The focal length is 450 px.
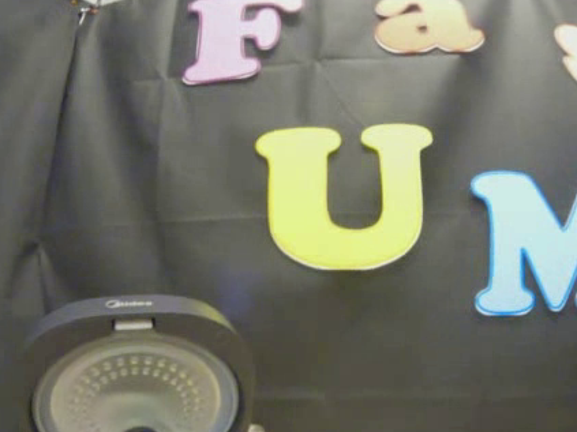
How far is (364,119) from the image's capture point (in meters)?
0.90

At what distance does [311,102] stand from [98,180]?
52.0 centimetres

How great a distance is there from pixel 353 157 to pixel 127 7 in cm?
84.7

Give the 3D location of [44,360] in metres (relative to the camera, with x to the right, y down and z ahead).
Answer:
(-0.217, 0.132, 0.321)

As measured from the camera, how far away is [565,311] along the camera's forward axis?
29.15 inches

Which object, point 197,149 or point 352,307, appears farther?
point 197,149

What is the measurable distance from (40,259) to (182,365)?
2.387ft

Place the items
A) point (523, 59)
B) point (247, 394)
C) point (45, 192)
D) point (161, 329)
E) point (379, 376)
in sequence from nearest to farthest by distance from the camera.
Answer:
1. point (161, 329)
2. point (247, 394)
3. point (379, 376)
4. point (523, 59)
5. point (45, 192)

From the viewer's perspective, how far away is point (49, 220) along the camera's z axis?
3.163 ft

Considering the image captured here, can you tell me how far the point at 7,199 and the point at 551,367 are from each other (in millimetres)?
1260

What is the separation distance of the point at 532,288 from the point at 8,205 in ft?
3.78

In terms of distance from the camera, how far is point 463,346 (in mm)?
766

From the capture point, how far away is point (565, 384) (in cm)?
70.4

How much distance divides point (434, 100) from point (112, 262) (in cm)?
80.8

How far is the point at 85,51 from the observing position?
1.07 m

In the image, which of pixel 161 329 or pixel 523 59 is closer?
pixel 161 329

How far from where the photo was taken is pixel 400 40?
36.90 inches

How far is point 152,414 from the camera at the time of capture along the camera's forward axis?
389mm

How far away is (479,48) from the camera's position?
2.936ft

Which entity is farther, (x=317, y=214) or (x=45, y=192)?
(x=45, y=192)

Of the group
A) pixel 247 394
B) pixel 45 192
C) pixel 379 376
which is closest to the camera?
pixel 247 394

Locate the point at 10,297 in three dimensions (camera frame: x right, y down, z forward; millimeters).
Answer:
(-619, 169, 814)

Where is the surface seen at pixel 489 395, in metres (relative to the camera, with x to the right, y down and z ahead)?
(0.408, 0.383, 0.731)
